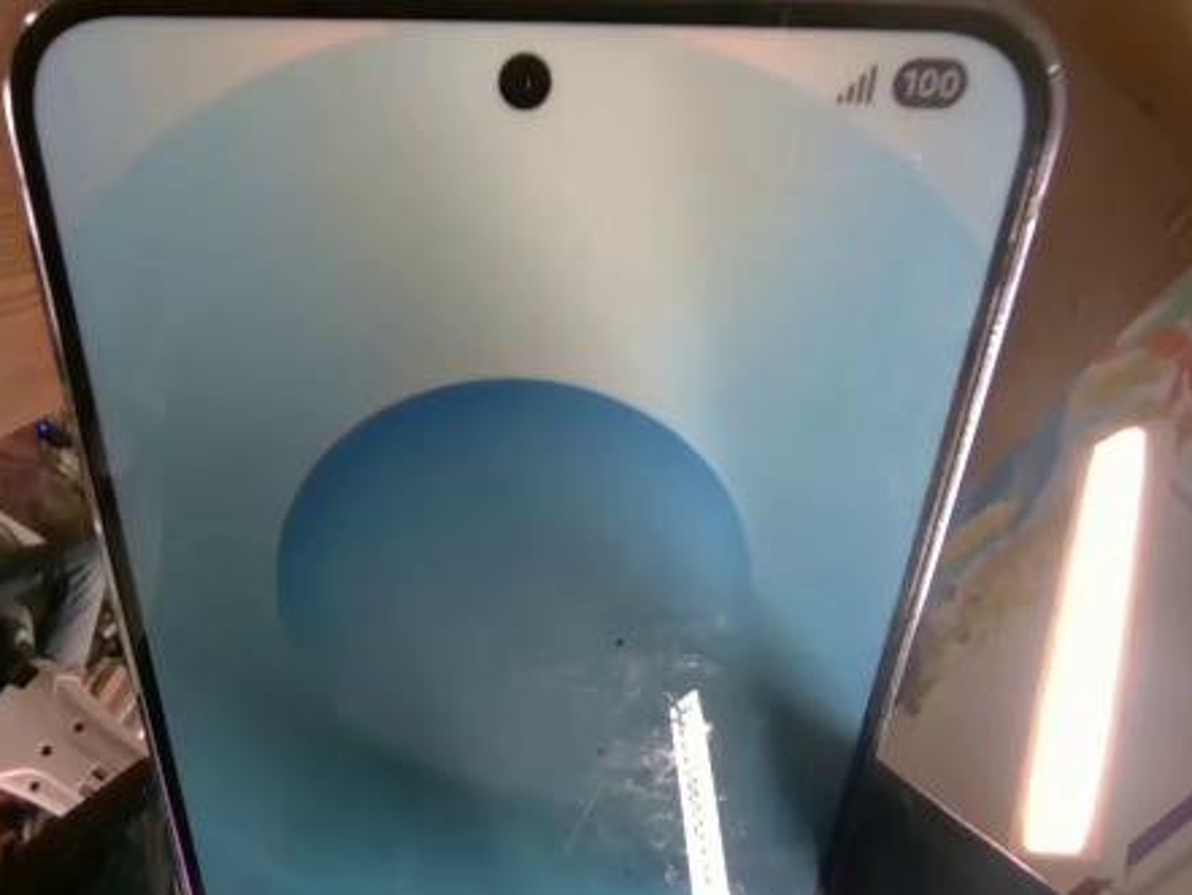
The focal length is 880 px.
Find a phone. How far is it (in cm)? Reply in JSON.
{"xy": [531, 274], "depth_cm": 6.6}
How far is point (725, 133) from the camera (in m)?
0.061
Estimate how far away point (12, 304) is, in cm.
54.6
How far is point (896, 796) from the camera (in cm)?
8.0
